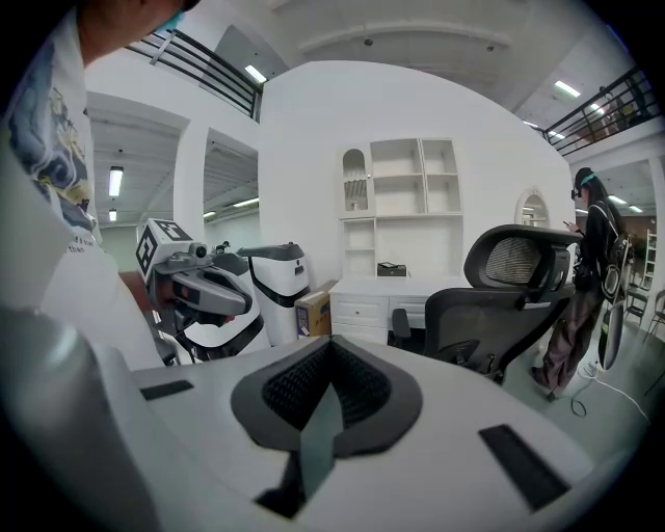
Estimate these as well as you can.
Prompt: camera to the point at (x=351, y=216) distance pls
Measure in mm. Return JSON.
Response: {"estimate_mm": 1245}

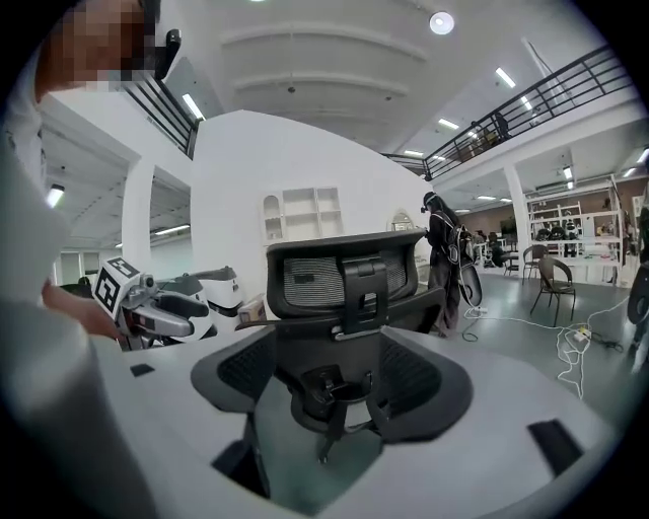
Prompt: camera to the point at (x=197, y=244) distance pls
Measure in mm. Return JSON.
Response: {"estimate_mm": 1761}

